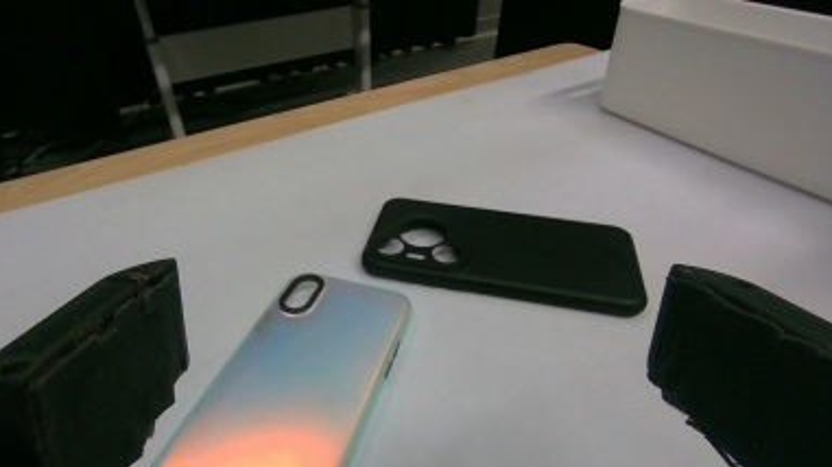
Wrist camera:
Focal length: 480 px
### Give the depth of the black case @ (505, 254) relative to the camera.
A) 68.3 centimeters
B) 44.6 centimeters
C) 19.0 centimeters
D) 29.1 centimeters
D

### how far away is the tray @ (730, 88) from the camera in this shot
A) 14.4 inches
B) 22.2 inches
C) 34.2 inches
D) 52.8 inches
A

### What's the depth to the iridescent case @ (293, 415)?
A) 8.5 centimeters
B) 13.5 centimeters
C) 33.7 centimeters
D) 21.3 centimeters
D

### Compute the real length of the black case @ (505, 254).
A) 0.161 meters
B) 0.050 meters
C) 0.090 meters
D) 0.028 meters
A

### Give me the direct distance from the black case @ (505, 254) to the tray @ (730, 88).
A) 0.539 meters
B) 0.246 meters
B

